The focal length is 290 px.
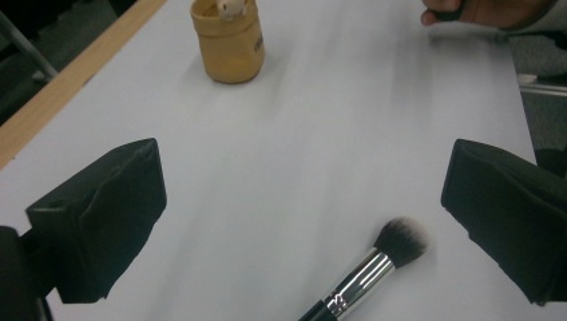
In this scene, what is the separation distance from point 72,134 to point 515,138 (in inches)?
17.85

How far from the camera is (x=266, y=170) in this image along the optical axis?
26.8 centimetres

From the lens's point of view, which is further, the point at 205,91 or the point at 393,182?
the point at 205,91

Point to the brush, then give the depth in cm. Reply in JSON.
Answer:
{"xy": [373, 272], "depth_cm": 18.6}

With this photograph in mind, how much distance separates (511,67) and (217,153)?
0.32 metres

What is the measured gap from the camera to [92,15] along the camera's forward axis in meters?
2.01

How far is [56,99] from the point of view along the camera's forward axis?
39.7cm

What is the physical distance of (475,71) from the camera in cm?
31.0

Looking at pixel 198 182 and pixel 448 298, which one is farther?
pixel 198 182

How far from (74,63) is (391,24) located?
475 millimetres

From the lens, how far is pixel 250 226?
0.779 feet

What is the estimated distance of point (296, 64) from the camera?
1.162ft

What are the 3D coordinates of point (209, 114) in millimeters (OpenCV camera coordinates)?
(-82, -51, 321)

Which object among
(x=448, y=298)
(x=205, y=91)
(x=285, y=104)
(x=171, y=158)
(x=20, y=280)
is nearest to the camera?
(x=20, y=280)

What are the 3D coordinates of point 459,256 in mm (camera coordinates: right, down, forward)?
(124, 67, 203)

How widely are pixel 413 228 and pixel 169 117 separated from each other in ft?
0.89

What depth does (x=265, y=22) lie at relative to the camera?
0.42 meters

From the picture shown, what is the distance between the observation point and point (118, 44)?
45.8 centimetres
